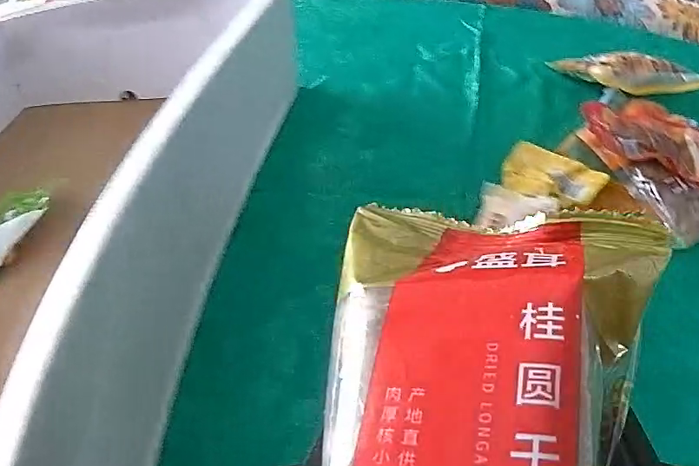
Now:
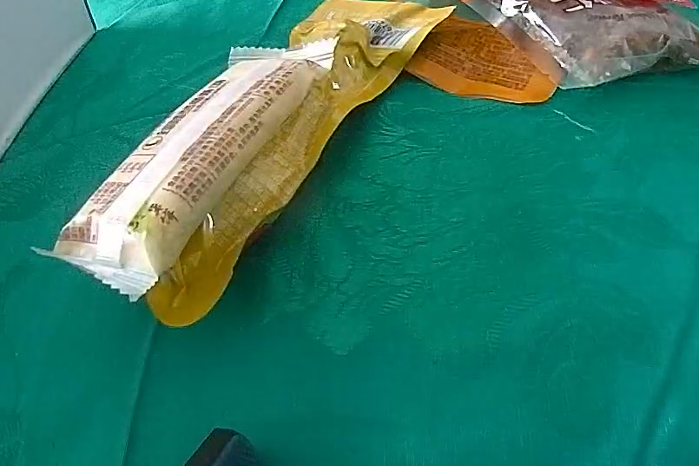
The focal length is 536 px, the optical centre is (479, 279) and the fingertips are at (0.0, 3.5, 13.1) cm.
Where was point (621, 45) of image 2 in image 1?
out of view
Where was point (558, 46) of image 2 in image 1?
[668, 217]
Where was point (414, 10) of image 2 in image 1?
[581, 169]
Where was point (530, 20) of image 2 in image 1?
[650, 193]
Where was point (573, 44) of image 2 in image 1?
[676, 217]
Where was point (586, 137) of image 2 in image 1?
[665, 284]
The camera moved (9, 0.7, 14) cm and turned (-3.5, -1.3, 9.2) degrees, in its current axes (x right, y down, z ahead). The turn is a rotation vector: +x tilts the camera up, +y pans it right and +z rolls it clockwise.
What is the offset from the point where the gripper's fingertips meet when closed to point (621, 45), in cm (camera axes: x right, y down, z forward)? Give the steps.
In image 1: out of view, so can't triangulate
Depth ≈ 18.7 cm
Right of the camera ≈ 5.4 cm
Down from the camera ≈ -9.0 cm
Offset = (right, down, depth) - fingertips = (5.4, -9.0, 18.7) - (0.0, 3.5, 13.1) = (5.4, -12.5, 5.6) cm
Between the fingers? no
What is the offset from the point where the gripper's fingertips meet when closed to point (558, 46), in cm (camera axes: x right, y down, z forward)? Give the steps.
In image 1: (668, 217)
Lens distortion: too large to triangulate
Depth ≈ 18.8 cm
Right of the camera ≈ 3.0 cm
Down from the camera ≈ -8.9 cm
Offset = (right, down, depth) - fingertips = (3.0, -8.9, 18.8) - (0.0, 3.5, 13.1) = (3.0, -12.4, 5.7) cm
Between the fingers? no
